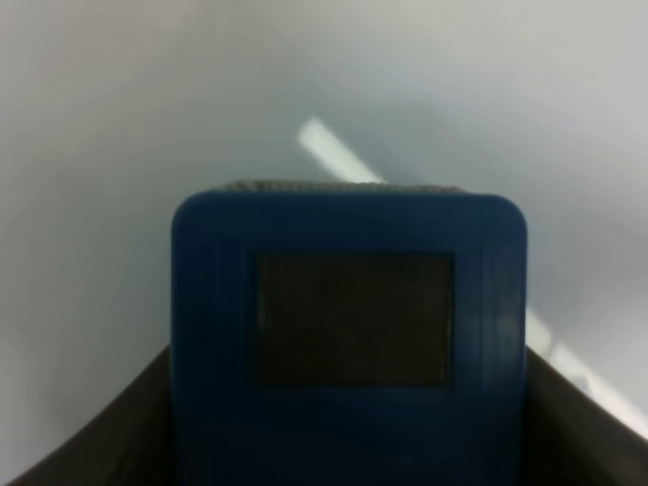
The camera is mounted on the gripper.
What's the camera's distance to the spot at <292, 173>?
6.4 in
Tell me how far into the scene the board eraser at <349, 324> sits, measured from the camera.
3.7 in
The spot at <83, 81> or the spot at <458, 323>, which one's closer?
the spot at <458, 323>
